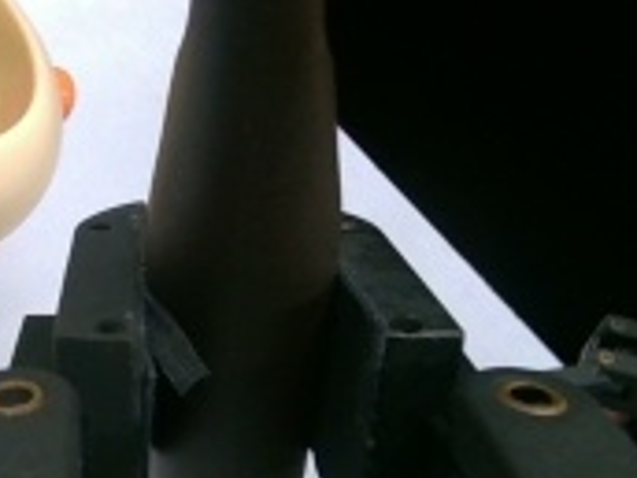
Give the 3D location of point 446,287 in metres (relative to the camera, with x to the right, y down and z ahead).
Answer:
(0.070, 0.028, 0.488)

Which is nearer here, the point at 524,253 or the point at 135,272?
the point at 135,272

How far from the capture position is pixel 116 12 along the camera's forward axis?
0.428 m

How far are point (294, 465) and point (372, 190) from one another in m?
0.411

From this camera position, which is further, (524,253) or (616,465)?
(524,253)

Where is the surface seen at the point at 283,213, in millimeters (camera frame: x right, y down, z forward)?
(-4, -3, 85)

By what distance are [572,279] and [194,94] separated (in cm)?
115.4

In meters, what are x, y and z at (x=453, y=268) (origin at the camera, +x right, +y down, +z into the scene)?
(0.078, 0.018, 0.513)

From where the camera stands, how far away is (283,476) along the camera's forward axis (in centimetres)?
9.6

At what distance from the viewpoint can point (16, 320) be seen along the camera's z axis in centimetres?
25.5

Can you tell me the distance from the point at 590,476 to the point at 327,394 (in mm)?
32

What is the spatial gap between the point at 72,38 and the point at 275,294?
33.3 cm

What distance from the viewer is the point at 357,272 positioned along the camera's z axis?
3.59 inches

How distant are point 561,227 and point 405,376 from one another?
1.127 m

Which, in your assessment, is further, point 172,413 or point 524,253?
point 524,253

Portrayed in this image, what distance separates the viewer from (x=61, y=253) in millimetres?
289

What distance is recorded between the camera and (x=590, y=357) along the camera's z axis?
315 mm

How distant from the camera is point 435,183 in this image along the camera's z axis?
3.997 ft

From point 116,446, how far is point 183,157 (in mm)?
30

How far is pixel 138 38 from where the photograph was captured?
16.75 inches

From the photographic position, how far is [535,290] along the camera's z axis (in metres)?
1.205
